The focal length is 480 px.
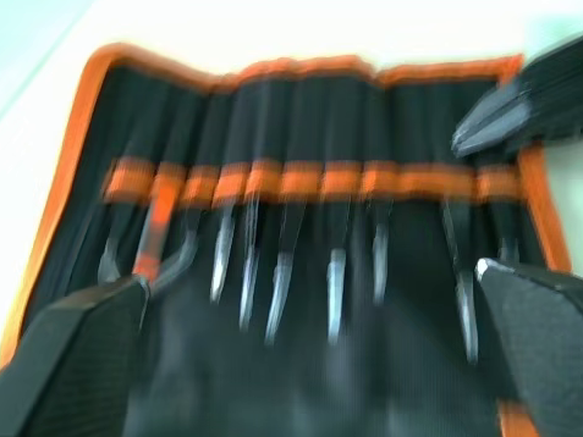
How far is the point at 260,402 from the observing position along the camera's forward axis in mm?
156

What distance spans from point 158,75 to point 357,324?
0.15 metres

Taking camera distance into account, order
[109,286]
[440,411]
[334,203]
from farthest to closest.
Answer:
[334,203]
[440,411]
[109,286]

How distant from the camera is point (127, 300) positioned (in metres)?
0.09

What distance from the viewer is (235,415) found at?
6.11 inches

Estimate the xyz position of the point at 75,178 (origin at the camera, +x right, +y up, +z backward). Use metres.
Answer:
(-0.092, 0.017, -0.201)

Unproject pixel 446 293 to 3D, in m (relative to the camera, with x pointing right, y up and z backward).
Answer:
(0.055, -0.027, -0.172)

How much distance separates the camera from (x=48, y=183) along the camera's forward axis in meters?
0.20

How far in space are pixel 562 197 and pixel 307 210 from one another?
0.10 meters

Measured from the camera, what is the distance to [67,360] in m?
0.06

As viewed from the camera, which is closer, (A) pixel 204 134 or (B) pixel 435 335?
(B) pixel 435 335

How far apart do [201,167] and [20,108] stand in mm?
98

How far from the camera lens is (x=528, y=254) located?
0.18 m

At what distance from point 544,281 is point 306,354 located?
98 millimetres

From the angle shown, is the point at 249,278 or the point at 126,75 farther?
the point at 126,75

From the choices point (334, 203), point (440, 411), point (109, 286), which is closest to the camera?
point (109, 286)

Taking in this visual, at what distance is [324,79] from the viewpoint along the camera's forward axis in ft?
0.74

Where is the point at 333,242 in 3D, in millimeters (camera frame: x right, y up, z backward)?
(16, -9, -184)

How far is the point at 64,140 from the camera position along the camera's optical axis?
20.9 cm

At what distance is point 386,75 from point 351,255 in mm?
96

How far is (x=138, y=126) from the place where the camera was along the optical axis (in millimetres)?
217

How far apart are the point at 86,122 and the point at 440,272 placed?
165 mm
